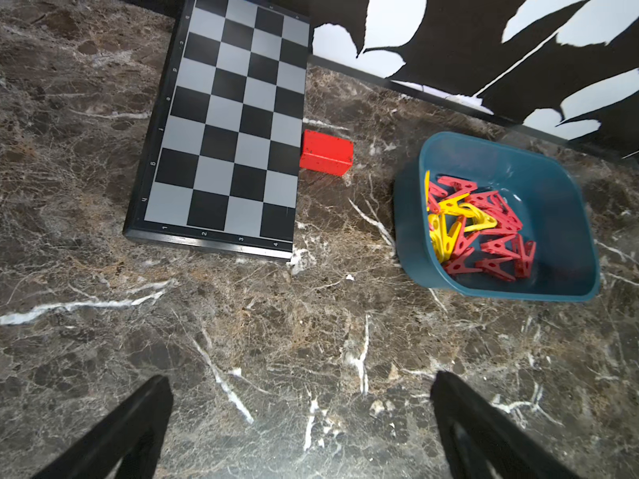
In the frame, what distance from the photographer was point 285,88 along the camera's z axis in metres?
0.288

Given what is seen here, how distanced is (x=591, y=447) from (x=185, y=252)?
52.5 centimetres

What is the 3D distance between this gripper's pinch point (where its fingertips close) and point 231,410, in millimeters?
175

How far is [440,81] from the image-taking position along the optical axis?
42.4cm

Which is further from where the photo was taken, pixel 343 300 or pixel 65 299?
pixel 343 300

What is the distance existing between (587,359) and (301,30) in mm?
551

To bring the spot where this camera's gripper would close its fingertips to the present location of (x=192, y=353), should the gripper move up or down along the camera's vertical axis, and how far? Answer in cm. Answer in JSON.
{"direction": "down", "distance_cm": 4.4}

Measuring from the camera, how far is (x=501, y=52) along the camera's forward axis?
14.98 inches

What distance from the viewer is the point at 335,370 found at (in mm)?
270

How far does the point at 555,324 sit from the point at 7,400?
587 millimetres

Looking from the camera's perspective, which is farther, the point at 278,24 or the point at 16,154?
the point at 278,24

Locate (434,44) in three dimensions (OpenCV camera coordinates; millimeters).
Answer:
(154, -246, 370)

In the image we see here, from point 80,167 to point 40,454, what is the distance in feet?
0.696

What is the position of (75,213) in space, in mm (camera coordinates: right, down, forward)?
(-213, -21, 218)

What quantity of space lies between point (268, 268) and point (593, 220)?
1.806 ft

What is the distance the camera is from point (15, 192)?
0.673 feet

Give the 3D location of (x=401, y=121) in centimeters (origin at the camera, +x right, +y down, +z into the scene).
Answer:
(11.3, -15.5, 38.1)

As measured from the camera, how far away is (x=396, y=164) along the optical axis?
1.186 feet

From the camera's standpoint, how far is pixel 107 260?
0.720 ft

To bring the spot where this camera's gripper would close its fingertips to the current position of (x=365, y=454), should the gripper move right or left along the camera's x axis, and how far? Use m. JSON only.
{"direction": "right", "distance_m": 0.050}

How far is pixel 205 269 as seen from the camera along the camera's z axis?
247mm

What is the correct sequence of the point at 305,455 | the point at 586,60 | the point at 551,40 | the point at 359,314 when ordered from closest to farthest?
the point at 305,455 → the point at 359,314 → the point at 551,40 → the point at 586,60

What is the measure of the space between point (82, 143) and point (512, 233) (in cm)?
51.4

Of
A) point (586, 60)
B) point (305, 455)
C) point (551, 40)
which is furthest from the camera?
point (586, 60)

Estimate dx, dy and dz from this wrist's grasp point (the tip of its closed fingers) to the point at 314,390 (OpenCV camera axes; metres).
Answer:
(0.002, 0.086, 0.162)

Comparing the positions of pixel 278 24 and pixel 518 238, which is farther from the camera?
pixel 518 238

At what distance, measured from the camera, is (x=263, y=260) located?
0.264 meters
